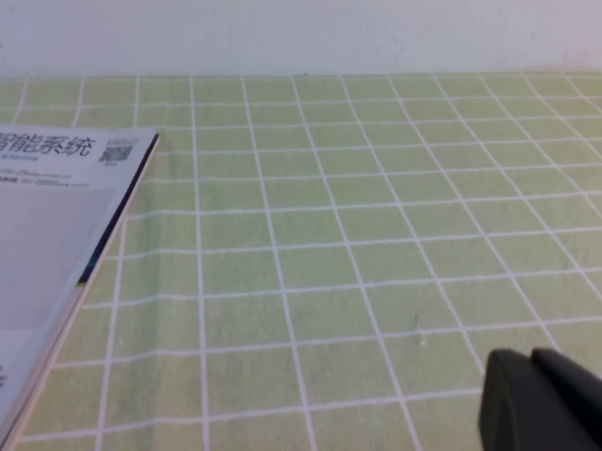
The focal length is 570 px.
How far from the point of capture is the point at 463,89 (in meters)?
0.550

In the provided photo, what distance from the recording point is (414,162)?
44.6 centimetres

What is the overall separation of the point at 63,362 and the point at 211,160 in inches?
7.78

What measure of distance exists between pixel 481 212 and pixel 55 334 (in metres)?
0.281

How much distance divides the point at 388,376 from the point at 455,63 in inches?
15.36

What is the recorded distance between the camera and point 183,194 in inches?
15.69

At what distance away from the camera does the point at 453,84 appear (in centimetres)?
55.9

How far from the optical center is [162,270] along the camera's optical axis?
33.8cm

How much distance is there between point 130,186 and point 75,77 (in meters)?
0.183

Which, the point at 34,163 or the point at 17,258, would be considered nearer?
the point at 17,258

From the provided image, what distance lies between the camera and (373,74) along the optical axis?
1.850ft

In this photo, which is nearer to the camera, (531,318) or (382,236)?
(531,318)

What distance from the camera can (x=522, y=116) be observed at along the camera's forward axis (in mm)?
517

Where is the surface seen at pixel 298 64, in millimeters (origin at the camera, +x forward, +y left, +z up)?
(548, 1, 166)

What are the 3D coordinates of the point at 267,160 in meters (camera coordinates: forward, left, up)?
(0.438, 0.024, 0.060)

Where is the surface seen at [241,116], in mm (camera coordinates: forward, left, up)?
(488, 50, 103)

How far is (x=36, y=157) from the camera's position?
0.420m

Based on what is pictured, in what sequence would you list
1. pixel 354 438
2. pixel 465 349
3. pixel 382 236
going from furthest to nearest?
pixel 382 236 > pixel 465 349 > pixel 354 438

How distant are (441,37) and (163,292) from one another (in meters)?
0.384

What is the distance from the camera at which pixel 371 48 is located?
0.547 meters

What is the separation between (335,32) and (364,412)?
377 mm

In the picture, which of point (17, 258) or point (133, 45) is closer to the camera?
point (17, 258)

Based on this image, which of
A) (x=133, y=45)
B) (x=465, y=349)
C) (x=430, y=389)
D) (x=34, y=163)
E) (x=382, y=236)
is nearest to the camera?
(x=430, y=389)
